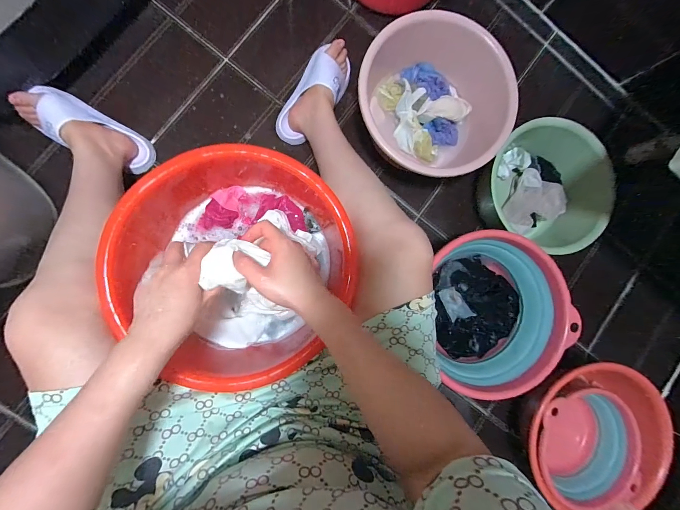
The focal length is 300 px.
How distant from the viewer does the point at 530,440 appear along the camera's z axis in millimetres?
670

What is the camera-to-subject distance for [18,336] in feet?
1.176

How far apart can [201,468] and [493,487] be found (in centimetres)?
35.2

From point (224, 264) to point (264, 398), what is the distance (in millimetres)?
241

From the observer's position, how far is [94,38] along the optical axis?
0.635 m

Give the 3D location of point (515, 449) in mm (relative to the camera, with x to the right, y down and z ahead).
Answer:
(436, 483, 737)

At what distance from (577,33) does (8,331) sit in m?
1.327

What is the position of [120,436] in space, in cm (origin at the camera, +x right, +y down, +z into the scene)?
(-20.7, 17.1, 28.1)

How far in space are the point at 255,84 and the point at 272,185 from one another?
1.058 ft

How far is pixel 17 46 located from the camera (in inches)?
20.68

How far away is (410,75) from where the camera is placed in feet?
2.433

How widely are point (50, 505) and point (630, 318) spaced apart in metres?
1.347

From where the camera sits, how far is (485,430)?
78.7cm

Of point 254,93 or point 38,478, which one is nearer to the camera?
point 38,478

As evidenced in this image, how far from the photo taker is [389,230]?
18.24 inches

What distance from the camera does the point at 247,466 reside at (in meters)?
0.374

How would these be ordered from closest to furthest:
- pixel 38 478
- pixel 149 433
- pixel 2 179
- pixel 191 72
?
pixel 38 478 < pixel 149 433 < pixel 2 179 < pixel 191 72

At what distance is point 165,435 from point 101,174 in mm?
495

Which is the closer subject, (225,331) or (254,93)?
(225,331)

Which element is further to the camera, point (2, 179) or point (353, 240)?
point (2, 179)

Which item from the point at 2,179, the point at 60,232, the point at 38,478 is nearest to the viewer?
the point at 38,478

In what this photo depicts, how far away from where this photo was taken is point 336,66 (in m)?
0.670

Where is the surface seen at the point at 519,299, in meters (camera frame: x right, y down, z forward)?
(0.440, 0.110, 0.729)
